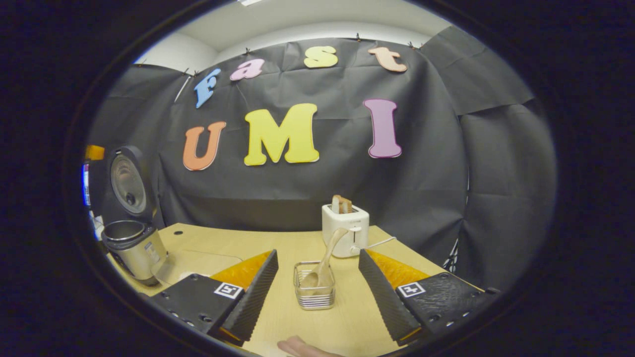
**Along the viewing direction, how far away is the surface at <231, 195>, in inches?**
28.6 in

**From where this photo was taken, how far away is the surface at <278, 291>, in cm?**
31.6 cm

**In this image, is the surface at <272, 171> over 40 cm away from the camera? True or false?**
true

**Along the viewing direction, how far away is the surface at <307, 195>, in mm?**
695 mm

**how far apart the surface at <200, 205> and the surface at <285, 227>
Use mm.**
524 mm

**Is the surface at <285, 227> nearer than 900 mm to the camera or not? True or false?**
true

